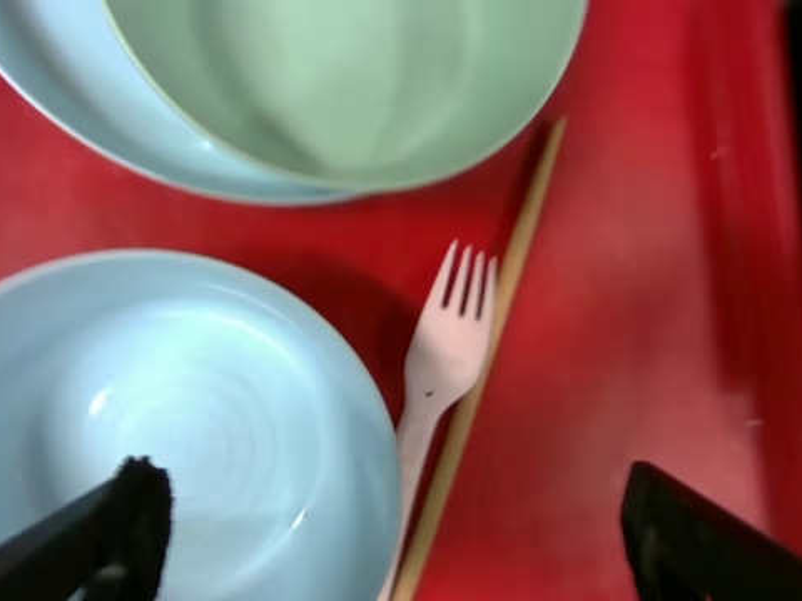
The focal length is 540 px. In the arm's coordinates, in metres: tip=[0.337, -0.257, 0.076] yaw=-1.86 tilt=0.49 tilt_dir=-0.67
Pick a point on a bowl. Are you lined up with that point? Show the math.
Bowl: pixel (134, 351)
Going straight down, the gripper lands at: (356, 427)
Offset right in the picture ≈ -0.062 m
Offset up in the picture ≈ 0.018 m
Picture right, in the arm's axes = (cos(yaw), sin(yaw)) = (cos(-1.86), sin(-1.86)) = (-0.285, -0.958)
Picture up, in the arm's axes = (-sin(yaw), cos(yaw)) = (0.958, -0.285)
Move = offset right * picture right + offset up * picture up = -0.062 * (-0.285, -0.958) + 0.018 * (0.958, -0.285) = (0.035, 0.054) m
New position = tip + move = (0.337, -0.257) + (0.035, 0.054) = (0.372, -0.203) m
Length of the move = sqrt(0.035^2 + 0.054^2) = 0.064 m
Lined up (within 0.02 m)? 0.064 >= 0.02, so no
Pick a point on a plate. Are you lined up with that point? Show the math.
Plate: pixel (45, 40)
Going straight down, the gripper lands at: (356, 427)
Offset right in the picture ≈ -0.084 m
Offset up in the picture ≈ 0.104 m
Picture right, in the arm's axes = (cos(yaw), sin(yaw)) = (cos(-1.86), sin(-1.86)) = (-0.285, -0.958)
Picture up, in the arm's axes = (-sin(yaw), cos(yaw)) = (0.958, -0.285)
Move = offset right * picture right + offset up * picture up = -0.084 * (-0.285, -0.958) + 0.104 * (0.958, -0.285) = (0.124, 0.051) m
New position = tip + move = (0.337, -0.257) + (0.124, 0.051) = (0.461, -0.206) m
Length of the move = sqrt(0.124^2 + 0.051^2) = 0.134 m
Lined up (within 0.02 m)? 0.134 >= 0.02, so no
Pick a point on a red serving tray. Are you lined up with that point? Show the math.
Red serving tray: pixel (654, 369)
Going straight down, the gripper lands at: (356, 427)
Offset right in the picture ≈ 0.115 m
Offset up in the picture ≈ 0.008 m
Picture right, in the arm's axes = (cos(yaw), sin(yaw)) = (cos(-1.86), sin(-1.86)) = (-0.285, -0.958)
Picture up, in the arm's axes = (-sin(yaw), cos(yaw)) = (0.958, -0.285)
Move = offset right * picture right + offset up * picture up = 0.115 * (-0.285, -0.958) + 0.008 * (0.958, -0.285) = (-0.025, -0.112) m
New position = tip + move = (0.337, -0.257) + (-0.025, -0.112) = (0.312, -0.369) m
Length of the move = sqrt((-0.025)^2 + (-0.112)^2) = 0.115 m
Lined up (within 0.02 m)? 0.115 >= 0.02, so no
